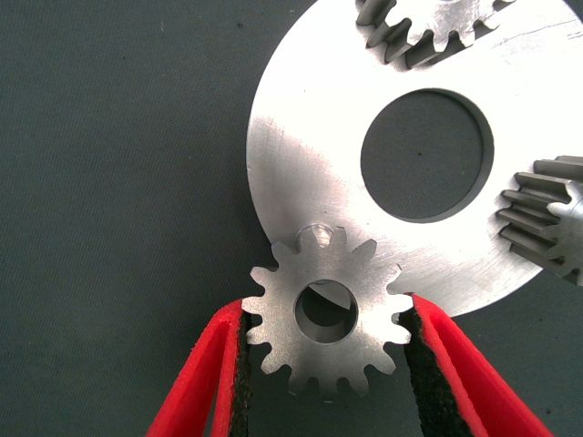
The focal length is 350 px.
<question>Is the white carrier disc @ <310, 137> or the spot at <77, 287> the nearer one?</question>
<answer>The white carrier disc @ <310, 137>.</answer>
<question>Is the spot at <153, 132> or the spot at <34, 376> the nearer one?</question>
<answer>The spot at <153, 132>.</answer>
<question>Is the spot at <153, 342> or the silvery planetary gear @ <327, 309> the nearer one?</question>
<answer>The silvery planetary gear @ <327, 309>.</answer>
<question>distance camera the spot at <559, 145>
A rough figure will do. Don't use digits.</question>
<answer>Thirteen centimetres.</answer>
